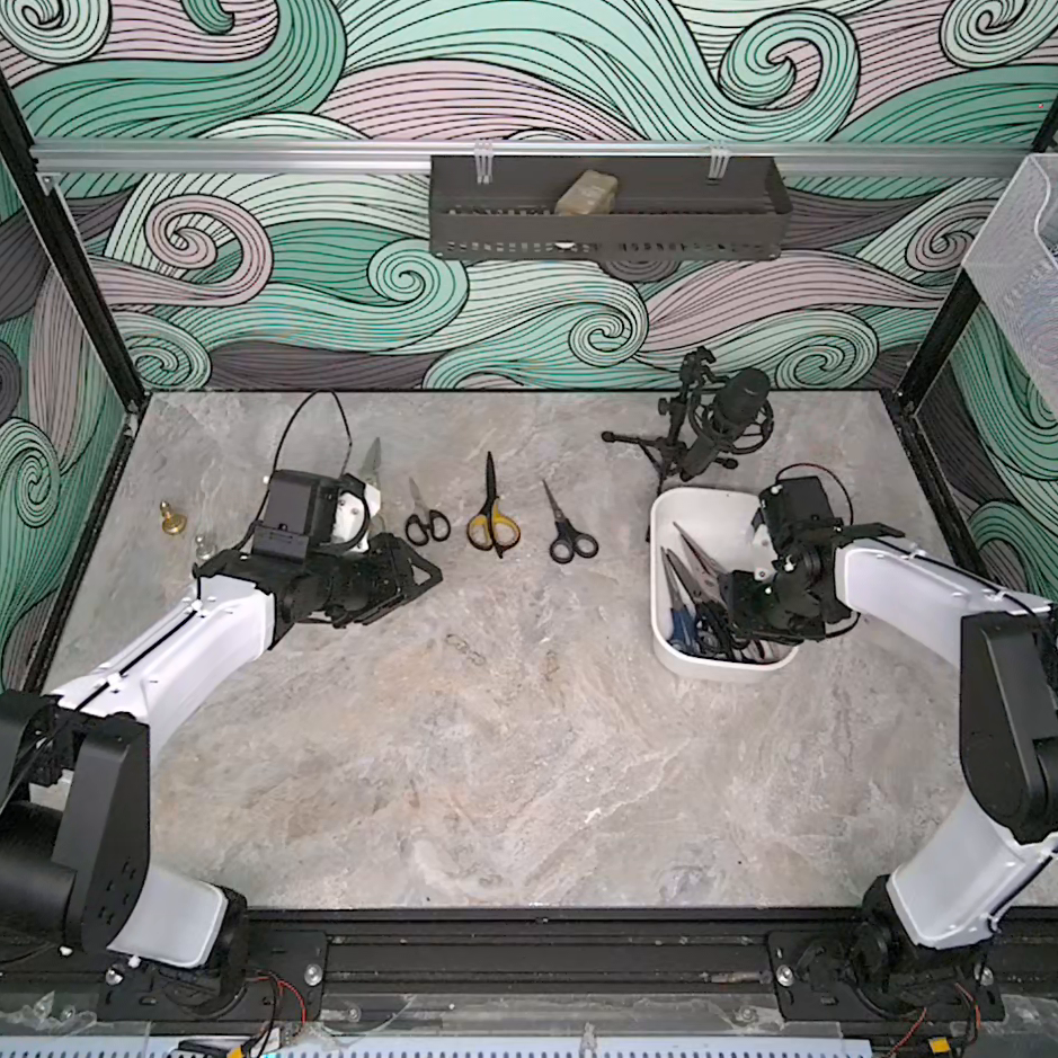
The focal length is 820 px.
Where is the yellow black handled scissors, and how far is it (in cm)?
(491, 525), 107.0 cm
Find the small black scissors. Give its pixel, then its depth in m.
(421, 524), 1.087 m
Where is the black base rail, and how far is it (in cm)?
(938, 965), 64.8 cm
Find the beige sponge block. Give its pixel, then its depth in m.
(590, 193), 0.927 m
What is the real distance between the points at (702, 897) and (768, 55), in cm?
88.3
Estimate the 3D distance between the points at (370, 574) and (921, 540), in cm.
74.0
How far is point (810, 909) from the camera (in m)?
0.804
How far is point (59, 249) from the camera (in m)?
1.058
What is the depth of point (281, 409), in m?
1.219
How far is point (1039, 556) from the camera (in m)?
1.003
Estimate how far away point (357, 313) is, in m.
1.180
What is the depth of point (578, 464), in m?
1.160
